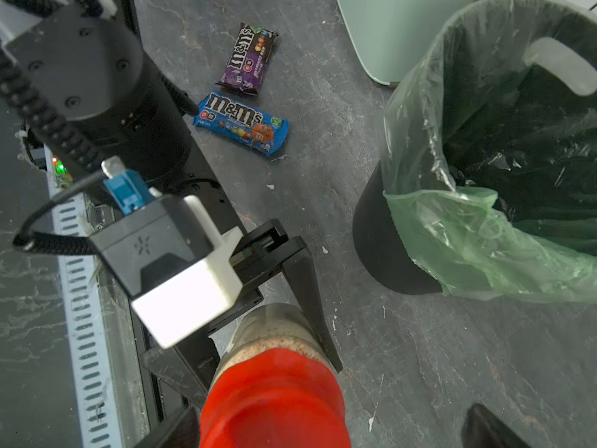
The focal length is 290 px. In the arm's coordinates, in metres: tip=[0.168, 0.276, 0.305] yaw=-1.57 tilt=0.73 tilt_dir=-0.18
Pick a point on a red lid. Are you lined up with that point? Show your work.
Red lid: at (273, 433)
Going straight down, the gripper lands at: (321, 401)
Error right in the picture ≈ -0.019 m
Error up in the picture ≈ -0.010 m
Picture right, in the arm's axes = (cos(yaw), sin(yaw)) = (cos(-1.57), sin(-1.57)) = (0.001, -1.000)
Picture up, in the arm's axes = (-sin(yaw), cos(yaw)) = (1.000, 0.001)
Move = error right × picture right + error up × picture up = -0.019 × (0.001, -1.000) + (-0.010) × (1.000, 0.001) = (-0.010, 0.019) m
Target = tip + move = (0.168, 0.276) + (-0.010, 0.019) = (0.158, 0.295) m
Length of the move = √((-0.010)² + 0.019²) = 0.021 m
Lined up (within 0.02 m)? 0.021 ≥ 0.02, so no
